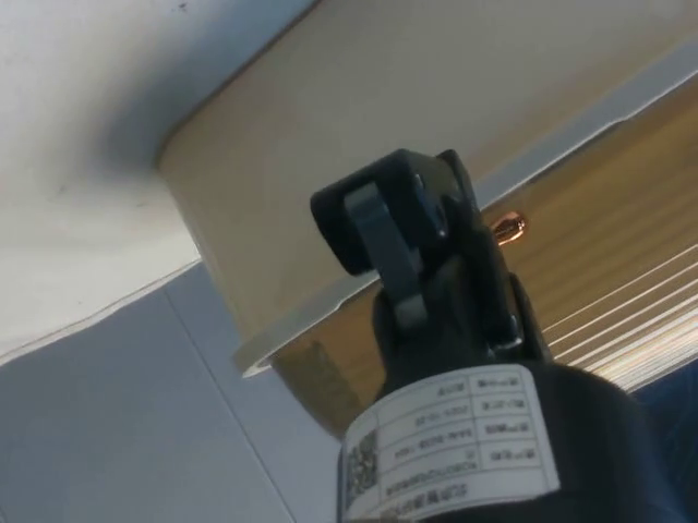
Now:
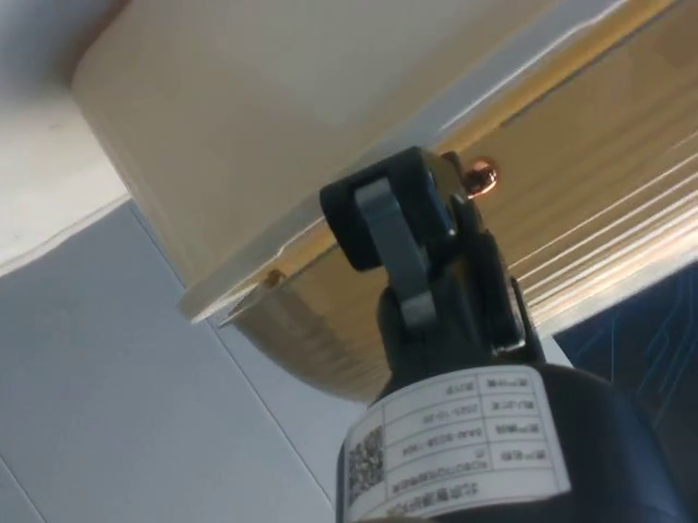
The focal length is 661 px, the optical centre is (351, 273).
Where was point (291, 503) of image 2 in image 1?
out of view
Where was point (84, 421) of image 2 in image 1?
[95, 496]
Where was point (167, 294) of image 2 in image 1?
[188, 371]
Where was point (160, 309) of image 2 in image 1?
[180, 386]
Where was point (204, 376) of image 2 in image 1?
[217, 456]
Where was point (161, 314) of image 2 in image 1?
[181, 391]
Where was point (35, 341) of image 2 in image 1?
[55, 412]
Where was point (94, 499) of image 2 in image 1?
out of view
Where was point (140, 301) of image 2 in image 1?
[161, 377]
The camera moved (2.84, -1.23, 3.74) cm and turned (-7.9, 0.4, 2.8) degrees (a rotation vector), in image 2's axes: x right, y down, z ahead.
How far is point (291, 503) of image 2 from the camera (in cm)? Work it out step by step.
Same point in image 1: out of view, so can't triangulate
Depth ≈ 124.2 cm
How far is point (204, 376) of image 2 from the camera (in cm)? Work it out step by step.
Same point in image 1: (217, 456)
Lens distortion: small
With the camera's turn undone = (217, 456) rotated by (7.9, -0.4, -2.8) degrees = (223, 367)
Disparity in x = 223 - 204 = 19 px
Pixels from centre = 223 - 351 = -128 px
Depth = (focal length * move right - pixels from centre * move ahead) / disparity = (661 * 2.84 - (-128) * 3.74) / 19 = (1877.24 - (-478.72)) / 19 = 2355.96 / 19 = 124.0 cm
